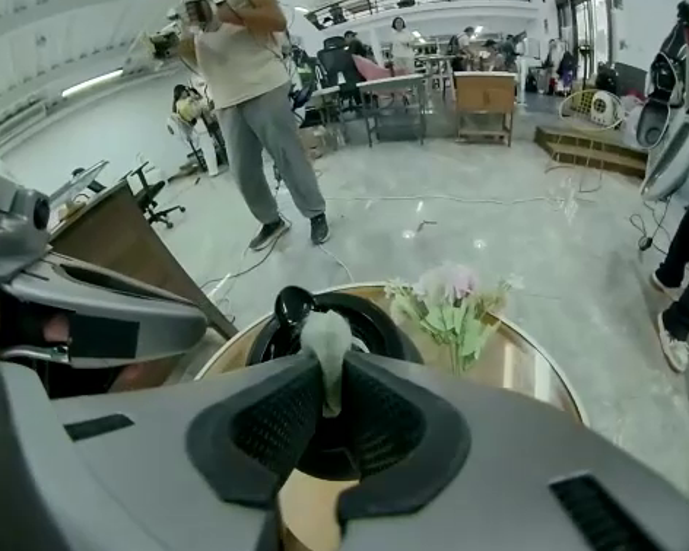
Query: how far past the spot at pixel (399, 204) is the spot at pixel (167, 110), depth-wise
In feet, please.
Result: 6.1 ft
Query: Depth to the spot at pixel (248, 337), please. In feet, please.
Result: 1.2 ft
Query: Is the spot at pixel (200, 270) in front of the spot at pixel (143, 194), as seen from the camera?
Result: yes
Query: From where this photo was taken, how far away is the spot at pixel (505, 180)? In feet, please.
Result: 4.3 ft
